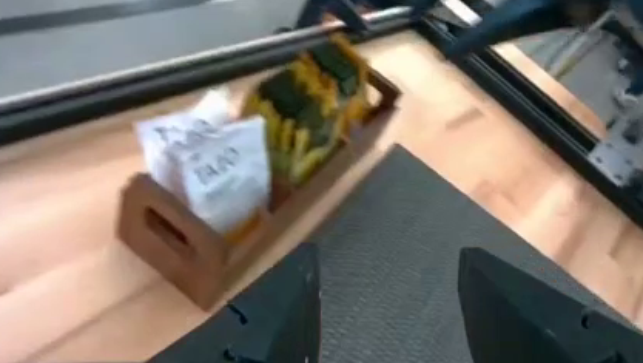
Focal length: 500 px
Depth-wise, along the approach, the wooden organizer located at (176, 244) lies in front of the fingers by 16.5 centimetres.
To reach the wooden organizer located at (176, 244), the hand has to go left.
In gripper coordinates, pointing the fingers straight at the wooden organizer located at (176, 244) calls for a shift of 11.3 centimetres left and 8.0 centimetres down.
